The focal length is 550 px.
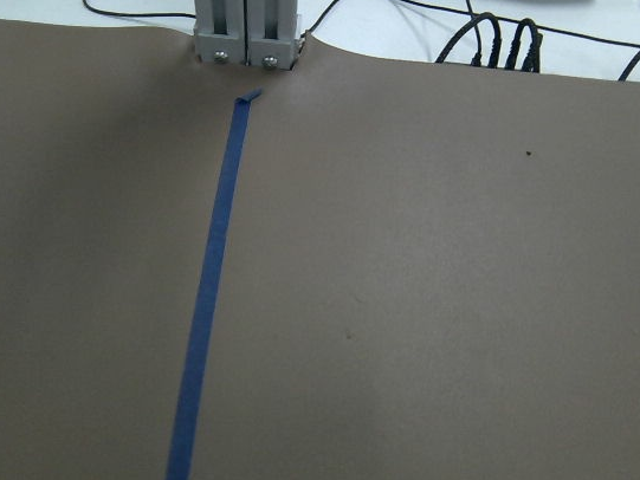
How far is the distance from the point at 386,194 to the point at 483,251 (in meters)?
0.065

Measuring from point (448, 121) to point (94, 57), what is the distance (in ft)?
0.793

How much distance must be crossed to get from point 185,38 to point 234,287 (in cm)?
19.9

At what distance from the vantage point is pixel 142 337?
0.265 metres

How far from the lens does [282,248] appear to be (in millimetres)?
300

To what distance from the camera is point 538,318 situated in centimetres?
29.1

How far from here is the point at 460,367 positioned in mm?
273

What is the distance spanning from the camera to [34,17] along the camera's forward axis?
54.4 centimetres

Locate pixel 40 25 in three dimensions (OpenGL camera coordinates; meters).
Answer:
(-0.195, 0.150, -0.380)

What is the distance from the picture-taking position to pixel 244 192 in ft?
1.044

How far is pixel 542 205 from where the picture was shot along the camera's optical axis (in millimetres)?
333

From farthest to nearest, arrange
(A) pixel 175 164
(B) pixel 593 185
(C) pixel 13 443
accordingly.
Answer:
(B) pixel 593 185 > (A) pixel 175 164 > (C) pixel 13 443

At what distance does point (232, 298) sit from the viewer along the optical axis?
0.921ft

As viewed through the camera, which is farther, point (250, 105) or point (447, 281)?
point (250, 105)

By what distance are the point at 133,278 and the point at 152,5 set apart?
401 millimetres

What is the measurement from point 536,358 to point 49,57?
0.354 m

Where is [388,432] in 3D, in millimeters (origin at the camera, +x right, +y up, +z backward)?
(32, -89, -252)

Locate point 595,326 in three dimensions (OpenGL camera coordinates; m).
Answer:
(0.146, -0.046, -0.291)

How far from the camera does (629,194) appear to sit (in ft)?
1.129

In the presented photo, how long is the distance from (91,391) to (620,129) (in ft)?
1.193

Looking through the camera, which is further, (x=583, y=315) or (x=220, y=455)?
(x=583, y=315)

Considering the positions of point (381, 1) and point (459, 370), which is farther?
point (381, 1)

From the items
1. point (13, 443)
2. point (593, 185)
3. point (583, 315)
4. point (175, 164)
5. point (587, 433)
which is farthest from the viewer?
point (593, 185)
